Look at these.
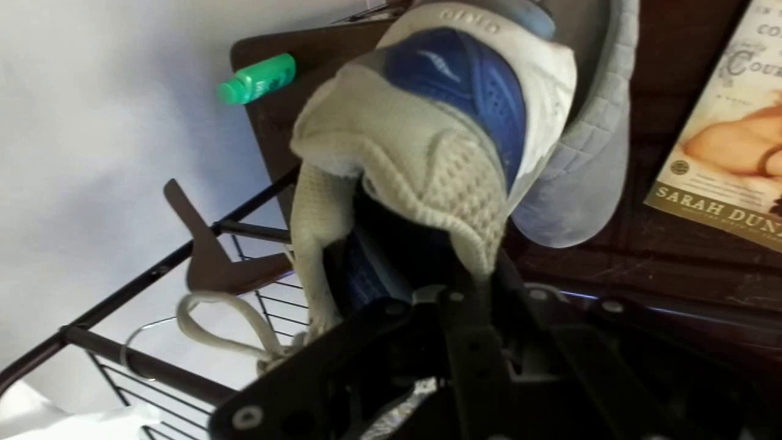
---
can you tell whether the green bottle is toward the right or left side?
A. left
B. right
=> A.
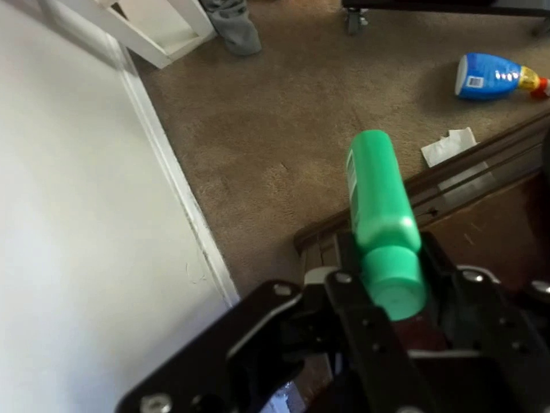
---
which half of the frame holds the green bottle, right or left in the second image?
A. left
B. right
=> B.
